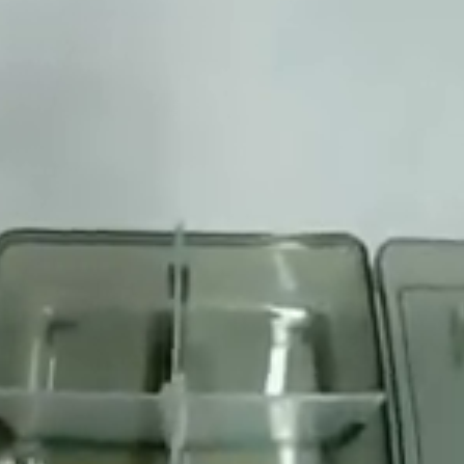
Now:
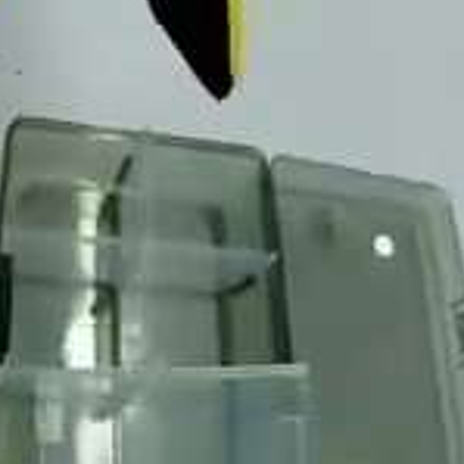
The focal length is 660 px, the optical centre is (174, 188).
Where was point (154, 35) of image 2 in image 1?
[226, 102]
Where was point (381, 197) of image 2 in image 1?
out of view
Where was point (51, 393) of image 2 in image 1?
out of view
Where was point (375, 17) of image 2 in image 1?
out of view
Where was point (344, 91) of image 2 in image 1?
out of view
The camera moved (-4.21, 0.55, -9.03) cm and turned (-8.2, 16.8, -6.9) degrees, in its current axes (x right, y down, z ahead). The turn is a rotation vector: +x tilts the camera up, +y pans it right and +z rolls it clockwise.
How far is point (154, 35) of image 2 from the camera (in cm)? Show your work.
Match in image 1: (226, 102)
Lens distortion: small
With the camera's turn undone = (226, 102) rotated by (8.2, -16.8, 6.9) degrees = (46, -4)
Parallax in x = 46 − 154 = -108 px
Pixels from centre = 46 − 174 = -128 px
Depth = (focal length × move right − pixels from centre × move ahead) / parallax = (660 × (-4.21) − (-128) × (-9.03)) / (-108) = (-2778.6 − 1155.84) / (-108) = -3934.44 / (-108) = 36.4 cm
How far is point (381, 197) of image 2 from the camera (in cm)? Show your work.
Match in image 1: out of view, so can't triangulate
Depth ≈ 32.9 cm
